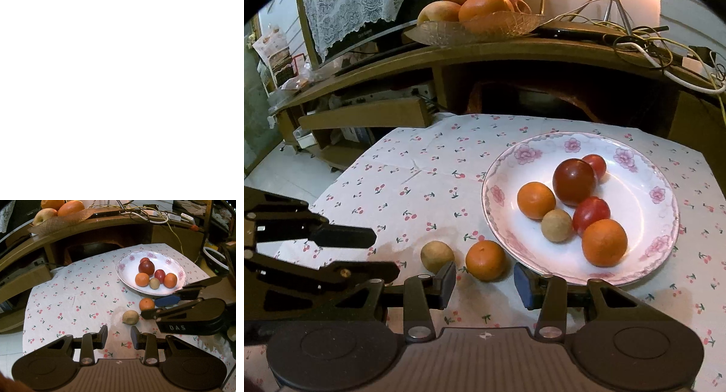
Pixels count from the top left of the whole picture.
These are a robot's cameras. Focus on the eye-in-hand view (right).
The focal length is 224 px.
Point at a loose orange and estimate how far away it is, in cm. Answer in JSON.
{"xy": [486, 260], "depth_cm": 16.1}
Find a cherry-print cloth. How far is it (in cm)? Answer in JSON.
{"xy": [430, 169], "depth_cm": 27.9}
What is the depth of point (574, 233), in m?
0.181
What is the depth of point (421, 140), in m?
0.329
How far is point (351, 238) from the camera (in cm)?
15.0
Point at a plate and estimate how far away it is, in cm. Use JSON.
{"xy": [666, 193], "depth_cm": 15.9}
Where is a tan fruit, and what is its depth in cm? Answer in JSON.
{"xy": [436, 257], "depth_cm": 17.1}
